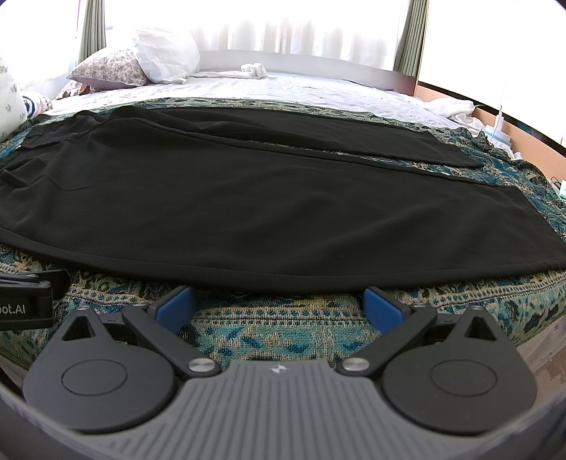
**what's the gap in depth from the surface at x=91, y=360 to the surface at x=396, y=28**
1261 millimetres

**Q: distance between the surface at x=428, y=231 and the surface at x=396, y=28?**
1878 millimetres

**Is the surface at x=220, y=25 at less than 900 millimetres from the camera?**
no

